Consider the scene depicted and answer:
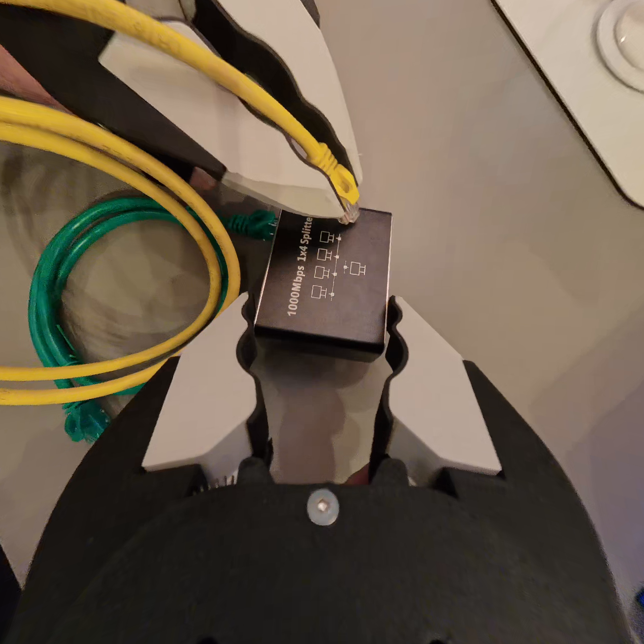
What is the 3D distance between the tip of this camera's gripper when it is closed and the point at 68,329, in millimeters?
152

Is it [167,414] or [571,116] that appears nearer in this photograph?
[167,414]

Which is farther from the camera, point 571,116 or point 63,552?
point 571,116

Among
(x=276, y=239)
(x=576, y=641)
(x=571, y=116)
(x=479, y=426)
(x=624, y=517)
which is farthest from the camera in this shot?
(x=571, y=116)

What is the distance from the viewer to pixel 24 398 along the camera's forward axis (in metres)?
0.115

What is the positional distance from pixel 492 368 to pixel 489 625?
0.523ft

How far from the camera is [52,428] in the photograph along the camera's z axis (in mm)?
153

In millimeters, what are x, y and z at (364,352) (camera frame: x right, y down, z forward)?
(20, 14, 128)

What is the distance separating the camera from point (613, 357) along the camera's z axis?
0.580 feet

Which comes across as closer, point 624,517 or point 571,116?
point 624,517

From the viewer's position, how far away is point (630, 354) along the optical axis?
17.7 centimetres

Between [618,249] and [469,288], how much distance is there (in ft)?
0.366

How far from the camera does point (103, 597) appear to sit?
0.130ft

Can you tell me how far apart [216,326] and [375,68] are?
8.64 inches

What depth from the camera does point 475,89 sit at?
19.7 cm

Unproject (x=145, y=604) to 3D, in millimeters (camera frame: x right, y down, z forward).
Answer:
(-26, 41, 39)

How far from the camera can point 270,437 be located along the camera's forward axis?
159 mm

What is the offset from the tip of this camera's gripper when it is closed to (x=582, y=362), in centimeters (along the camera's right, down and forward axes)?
(16.8, 4.1, 2.3)

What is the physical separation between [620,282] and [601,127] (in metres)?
0.113

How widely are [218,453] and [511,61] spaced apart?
31.1cm

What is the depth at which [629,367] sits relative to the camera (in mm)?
176

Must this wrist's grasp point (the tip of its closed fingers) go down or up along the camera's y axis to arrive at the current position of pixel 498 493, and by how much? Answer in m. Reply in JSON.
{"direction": "down", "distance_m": 0.050}

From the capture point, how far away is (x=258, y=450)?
0.254 ft

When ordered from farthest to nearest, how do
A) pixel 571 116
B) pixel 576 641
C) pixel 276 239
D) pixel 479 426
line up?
pixel 571 116 > pixel 276 239 > pixel 479 426 > pixel 576 641

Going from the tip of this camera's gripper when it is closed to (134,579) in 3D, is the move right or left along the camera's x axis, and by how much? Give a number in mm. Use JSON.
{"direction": "left", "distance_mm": 29}

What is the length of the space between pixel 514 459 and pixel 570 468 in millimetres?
162

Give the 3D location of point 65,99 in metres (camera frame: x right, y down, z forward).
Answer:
(-0.072, -0.063, 0.076)
